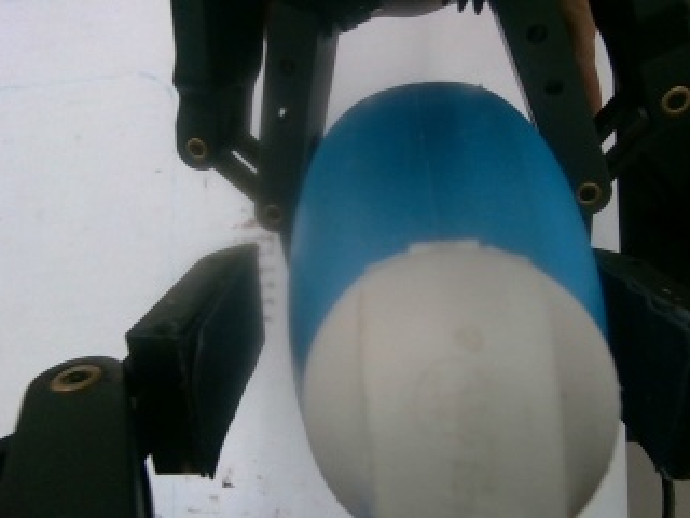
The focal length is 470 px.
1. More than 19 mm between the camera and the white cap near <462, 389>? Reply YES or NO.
YES
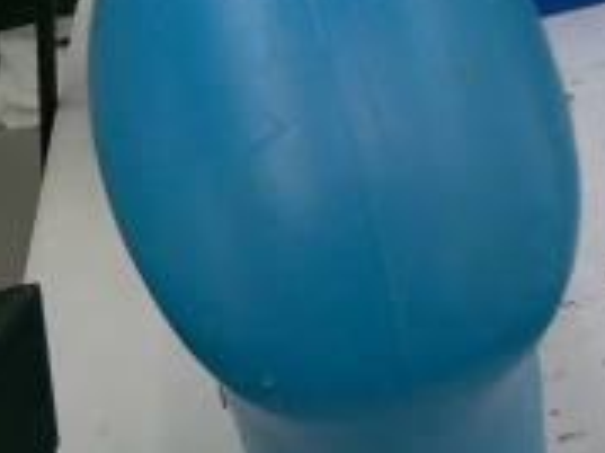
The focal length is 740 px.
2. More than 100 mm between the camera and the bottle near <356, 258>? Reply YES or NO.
NO
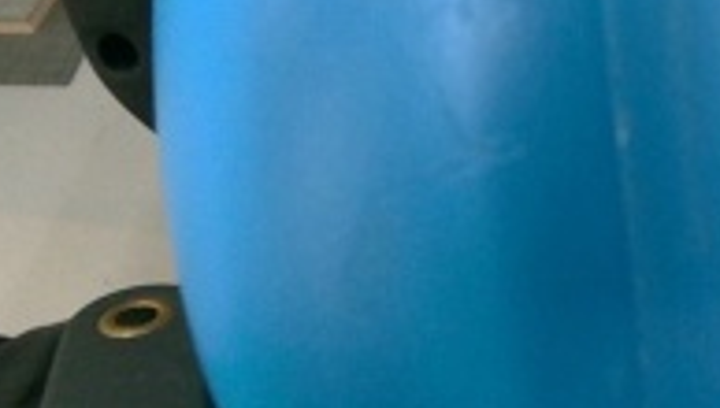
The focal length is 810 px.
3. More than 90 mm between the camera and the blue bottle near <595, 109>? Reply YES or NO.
NO
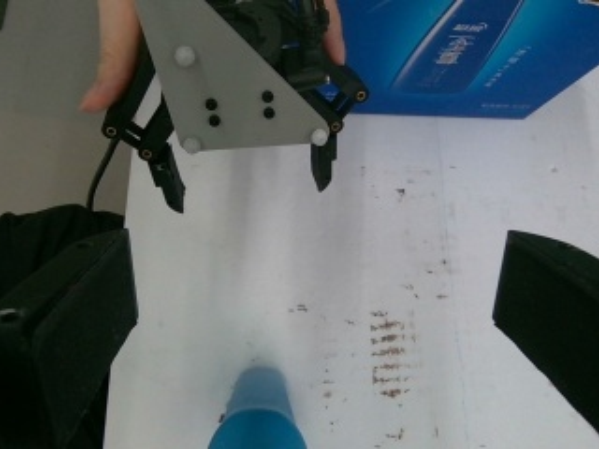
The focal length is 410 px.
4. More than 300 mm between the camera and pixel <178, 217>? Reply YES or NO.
YES
